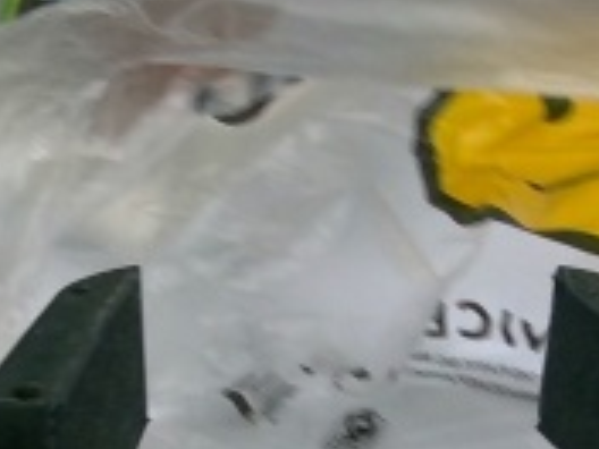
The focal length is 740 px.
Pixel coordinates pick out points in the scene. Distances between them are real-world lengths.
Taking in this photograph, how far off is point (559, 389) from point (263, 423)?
151 millimetres

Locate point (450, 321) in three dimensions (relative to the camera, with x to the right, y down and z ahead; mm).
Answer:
(49, 32, 241)

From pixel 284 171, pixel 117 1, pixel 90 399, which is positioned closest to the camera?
pixel 90 399

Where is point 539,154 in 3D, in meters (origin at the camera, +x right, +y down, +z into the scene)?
(0.065, -0.019, 0.203)

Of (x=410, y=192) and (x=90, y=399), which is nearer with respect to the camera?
(x=90, y=399)

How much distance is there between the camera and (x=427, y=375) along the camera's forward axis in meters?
0.25

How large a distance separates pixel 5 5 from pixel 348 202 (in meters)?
0.36

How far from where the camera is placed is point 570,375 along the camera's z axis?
98mm

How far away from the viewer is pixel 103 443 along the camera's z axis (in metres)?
0.08

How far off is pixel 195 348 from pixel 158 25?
0.272 feet

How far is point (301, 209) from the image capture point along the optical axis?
191 millimetres

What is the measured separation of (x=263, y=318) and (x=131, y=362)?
0.343ft

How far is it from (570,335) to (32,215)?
0.12m

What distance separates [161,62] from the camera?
170 mm

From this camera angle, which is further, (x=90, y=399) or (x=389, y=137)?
(x=389, y=137)

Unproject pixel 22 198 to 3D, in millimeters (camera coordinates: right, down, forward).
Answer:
(-62, -6, 166)

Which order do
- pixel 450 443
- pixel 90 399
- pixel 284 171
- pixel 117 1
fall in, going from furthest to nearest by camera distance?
pixel 450 443
pixel 284 171
pixel 117 1
pixel 90 399

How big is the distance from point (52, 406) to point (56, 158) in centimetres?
11.0

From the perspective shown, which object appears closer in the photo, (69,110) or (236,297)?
(69,110)

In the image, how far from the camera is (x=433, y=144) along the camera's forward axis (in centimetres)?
19.9

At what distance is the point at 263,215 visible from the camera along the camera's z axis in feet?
0.62

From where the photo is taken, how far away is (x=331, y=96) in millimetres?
193

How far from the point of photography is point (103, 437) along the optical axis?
8.1 centimetres
